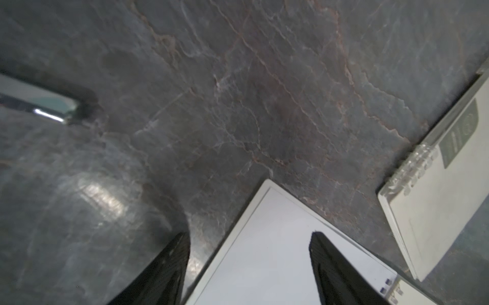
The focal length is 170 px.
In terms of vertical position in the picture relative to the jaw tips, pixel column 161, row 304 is further down.
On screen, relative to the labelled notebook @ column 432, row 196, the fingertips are lower.
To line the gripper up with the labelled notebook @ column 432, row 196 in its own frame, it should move 17 centimetres to the right and 2 centimetres down.
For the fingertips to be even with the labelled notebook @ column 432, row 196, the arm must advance 6 centimetres.
